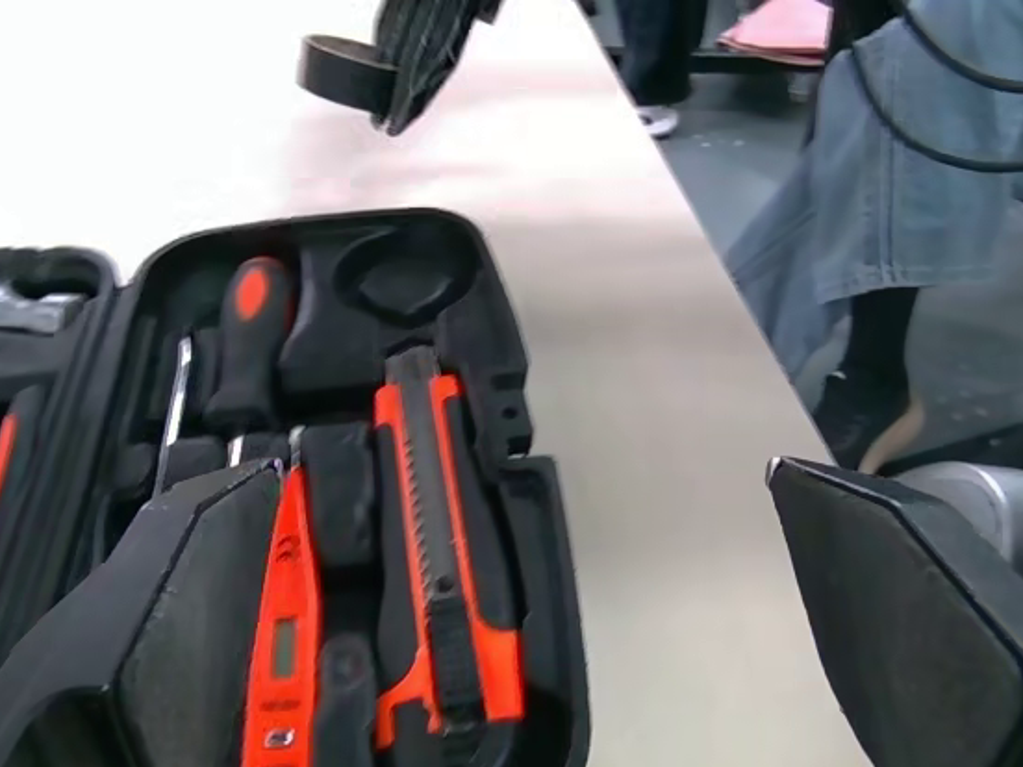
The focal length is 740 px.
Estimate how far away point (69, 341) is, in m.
0.256
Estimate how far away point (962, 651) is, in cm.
6.5
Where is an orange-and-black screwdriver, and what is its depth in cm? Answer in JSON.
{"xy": [451, 704], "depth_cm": 17.4}
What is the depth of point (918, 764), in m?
0.071
